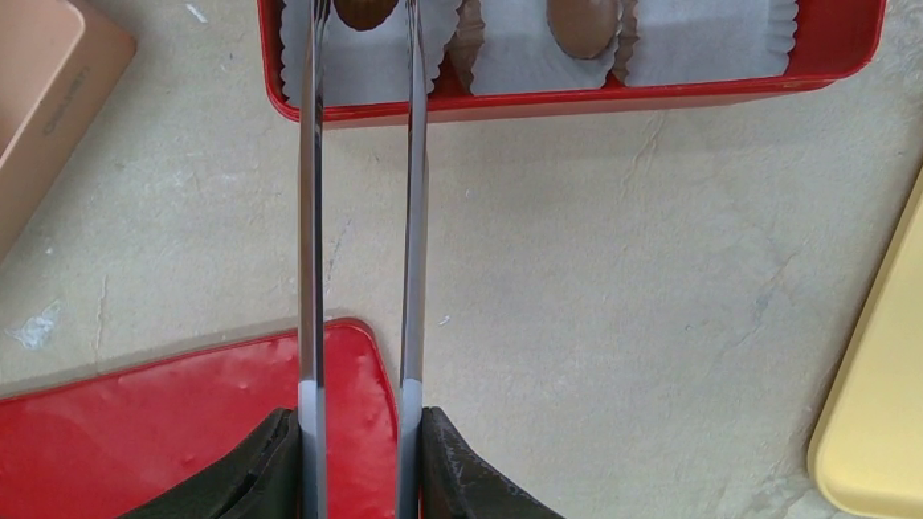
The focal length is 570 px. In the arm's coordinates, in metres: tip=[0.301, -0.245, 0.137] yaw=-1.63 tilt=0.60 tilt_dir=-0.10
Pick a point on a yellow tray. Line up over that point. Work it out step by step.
Yellow tray: pixel (877, 449)
Going straight down, the gripper lands at: (368, 317)
Offset right in the image ≈ 0.261 m
Offset up in the image ≈ -0.070 m
Image right, in the arm's axes = (cos(yaw), sin(yaw)) = (cos(-1.63), sin(-1.63)) = (-0.059, -0.998)
Image up, in the arm's axes = (-sin(yaw), cos(yaw)) = (0.998, -0.059)
Move = offset right × image right + offset up × image up = 0.261 × (-0.059, -0.998) + (-0.070) × (0.998, -0.059) = (-0.085, -0.256) m
Goal = tip + move = (0.301, -0.245) + (-0.085, -0.256) = (0.216, -0.501) m
Length of the move = √((-0.085)² + (-0.256)²) = 0.270 m
Lined up before moving (within 0.02 m)? 0.270 ≥ 0.02, so no
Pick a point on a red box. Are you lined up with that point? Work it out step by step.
Red box: pixel (830, 56)
Going straight down, the gripper lands at: (368, 317)
Offset right in the image ≈ 0.163 m
Offset up in the image ≈ 0.105 m
Image right, in the arm's axes = (cos(yaw), sin(yaw)) = (cos(-1.63), sin(-1.63)) = (-0.059, -0.998)
Image up, in the arm's axes = (-sin(yaw), cos(yaw)) = (0.998, -0.059)
Move = offset right × image right + offset up × image up = 0.163 × (-0.059, -0.998) + 0.105 × (0.998, -0.059) = (0.095, -0.169) m
Goal = tip + move = (0.301, -0.245) + (0.095, -0.169) = (0.396, -0.414) m
Length of the move = √(0.095² + (-0.169)²) = 0.194 m
Lined up (within 0.02 m)? 0.194 ≥ 0.02, so no
